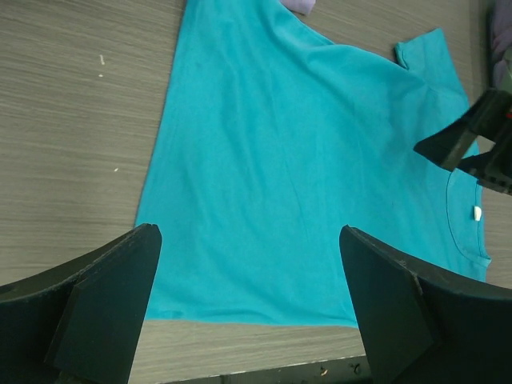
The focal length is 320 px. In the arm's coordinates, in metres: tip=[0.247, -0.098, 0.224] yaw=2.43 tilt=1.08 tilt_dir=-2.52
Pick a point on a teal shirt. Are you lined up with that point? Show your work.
Teal shirt: at (304, 160)
Spot straight below the gripper: (172, 237)
Gap right in the image ≈ 0.169 m
Gap up in the image ≈ 0.103 m
Image right, in the arm's axes = (cos(yaw), sin(yaw)) = (cos(2.43), sin(2.43)) = (-0.757, 0.653)
Image up, in the arm's axes = (-sin(yaw), cos(yaw)) = (-0.653, -0.757)
Move = gap right × image right + gap up × image up = 0.169 × (-0.757, 0.653) + 0.103 × (-0.653, -0.757) = (-0.195, 0.032) m
Goal = tip + move = (0.247, -0.098) + (-0.195, 0.032) = (0.052, -0.066) m
Distance to move = √((-0.195)² + 0.032²) = 0.198 m
Lined up (within 0.02 m)? 0.198 ≥ 0.02, so no
